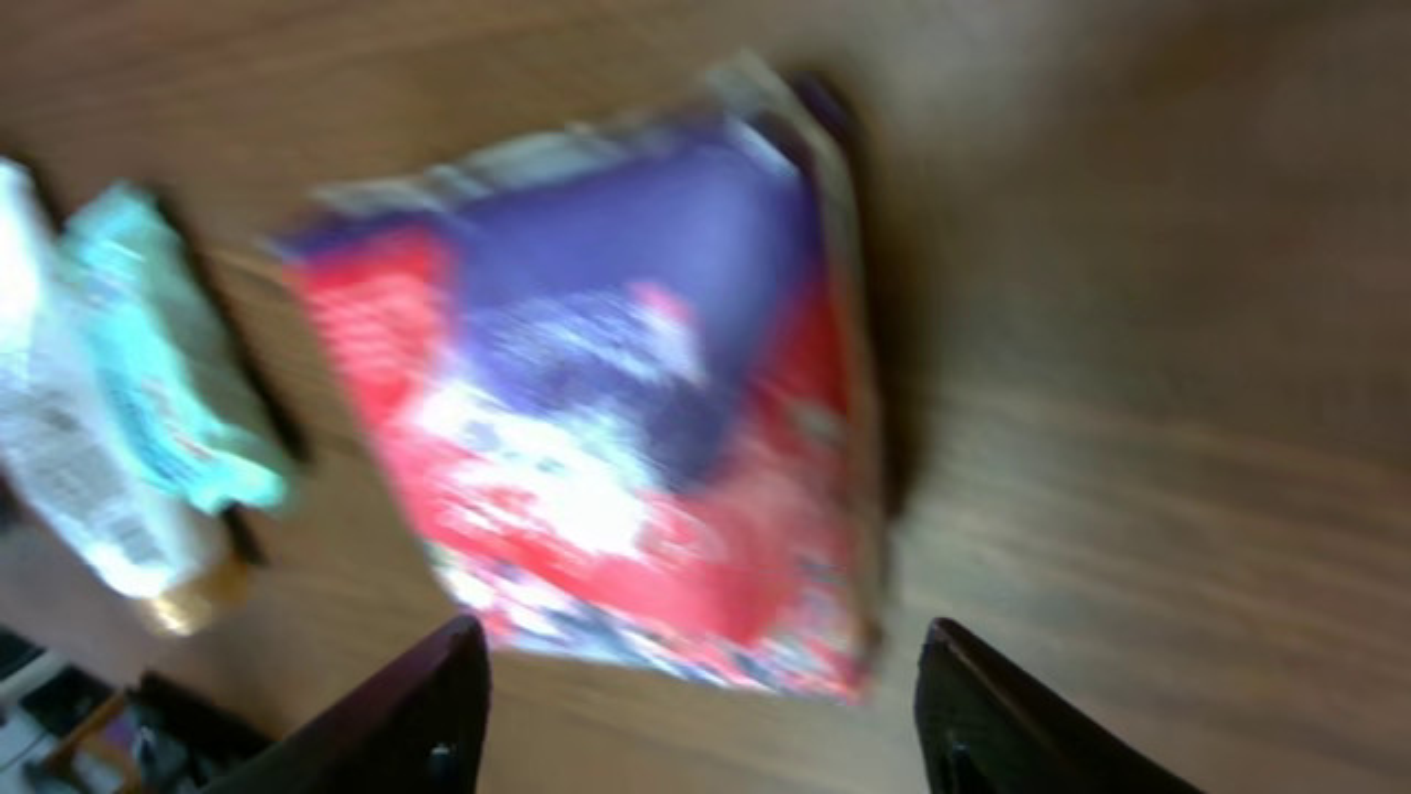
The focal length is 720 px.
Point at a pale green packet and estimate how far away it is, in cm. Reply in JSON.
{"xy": [203, 448], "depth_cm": 26.4}
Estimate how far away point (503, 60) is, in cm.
17.8
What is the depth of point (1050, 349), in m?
0.15
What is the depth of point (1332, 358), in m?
0.13
